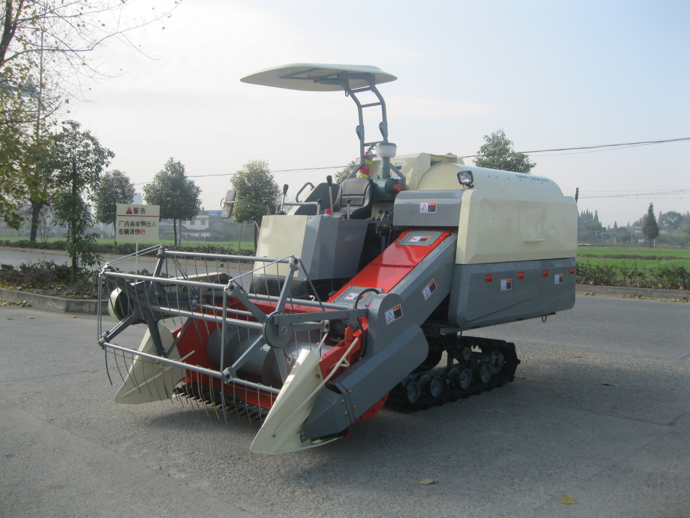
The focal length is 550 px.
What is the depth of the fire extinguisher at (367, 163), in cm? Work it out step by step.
Edge pixels: (371, 147), (362, 177)
True size ≈ 37.3 cm
Size in the image = √((371 − 362)² + (177 − 147)²) = 31 px
Depth = focal length × true size / size in the image = 550 × 37.3 / 31 = 661.8 cm
